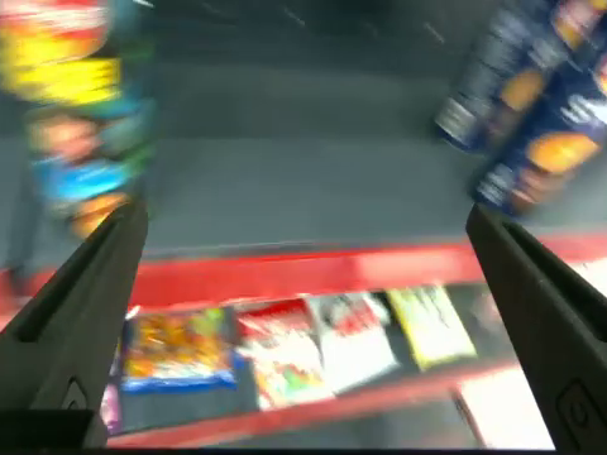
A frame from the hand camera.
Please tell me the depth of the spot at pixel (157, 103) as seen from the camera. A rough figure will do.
42 centimeters

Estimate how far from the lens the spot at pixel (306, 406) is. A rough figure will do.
66 centimeters

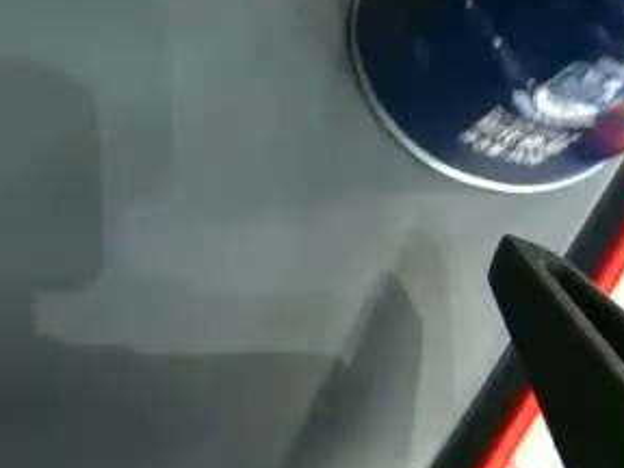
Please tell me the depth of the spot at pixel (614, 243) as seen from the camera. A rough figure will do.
17 centimeters

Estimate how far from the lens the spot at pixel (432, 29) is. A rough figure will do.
14 centimeters

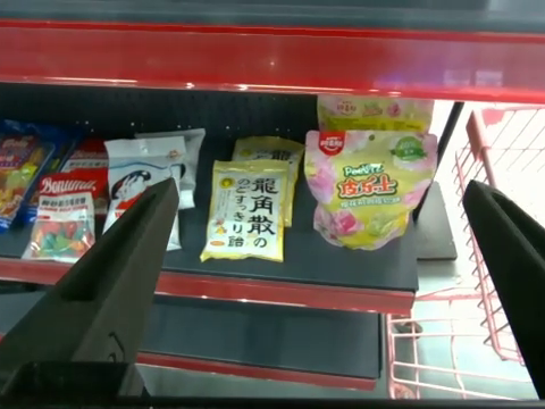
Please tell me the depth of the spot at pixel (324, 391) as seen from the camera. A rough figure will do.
93 centimeters

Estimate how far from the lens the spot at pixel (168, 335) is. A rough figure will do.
95 centimeters

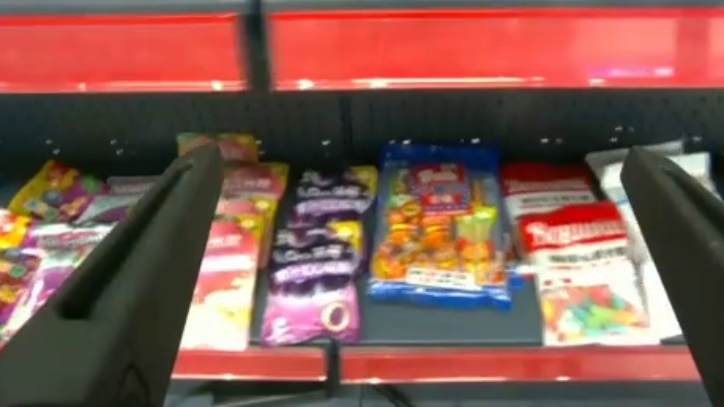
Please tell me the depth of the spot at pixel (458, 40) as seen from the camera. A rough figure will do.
26 centimeters

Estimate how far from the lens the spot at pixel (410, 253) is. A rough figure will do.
60 centimeters

